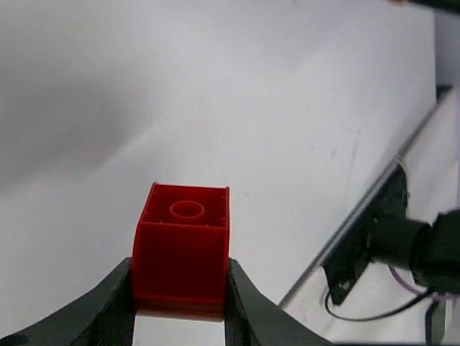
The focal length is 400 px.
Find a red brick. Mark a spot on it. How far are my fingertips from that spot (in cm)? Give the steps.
Where the fingertips would meet: pixel (180, 265), depth ≈ 14.9 cm
Red brick: pixel (181, 245), depth ≈ 12.6 cm
Forward = object depth − fingertip depth = 12.6 − 14.9 = -2.3 cm
Right of the fingertips ≈ 0.1 cm
Down from the fingertips ≈ -0.9 cm
Total distance = √(forward² + right² + down²) = √((-2.3)² + 0.1² + (-0.9)²) = 2.5 cm
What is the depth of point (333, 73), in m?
0.373
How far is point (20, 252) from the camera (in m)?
0.214
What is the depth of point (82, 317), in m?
0.090
